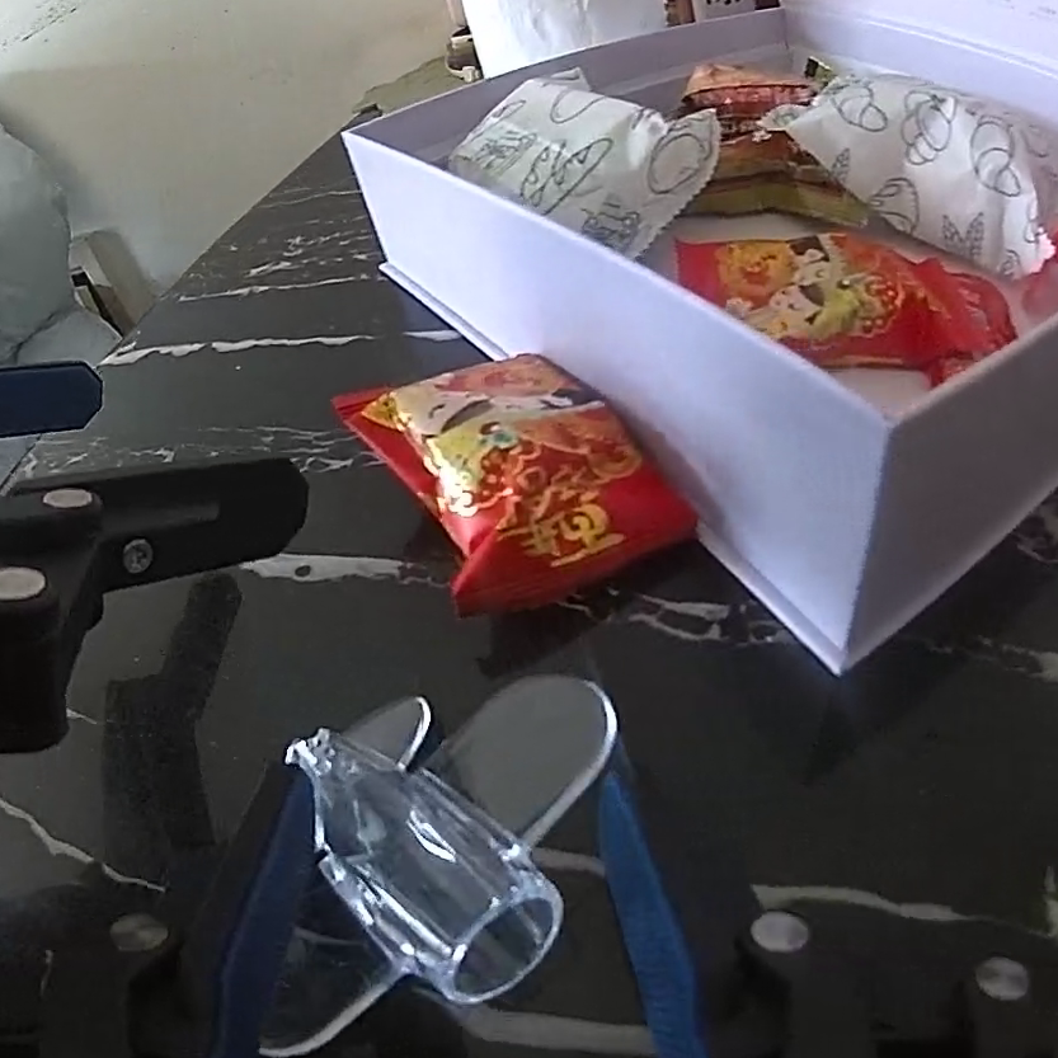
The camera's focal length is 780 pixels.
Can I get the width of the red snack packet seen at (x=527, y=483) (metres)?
0.045 metres or so.

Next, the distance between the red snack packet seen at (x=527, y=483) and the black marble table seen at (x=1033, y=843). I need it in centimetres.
Around 11.8 centimetres.

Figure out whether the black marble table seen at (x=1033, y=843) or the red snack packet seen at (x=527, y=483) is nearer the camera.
The black marble table is closer.

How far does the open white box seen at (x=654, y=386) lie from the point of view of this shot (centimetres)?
I'd say 14.9 centimetres.

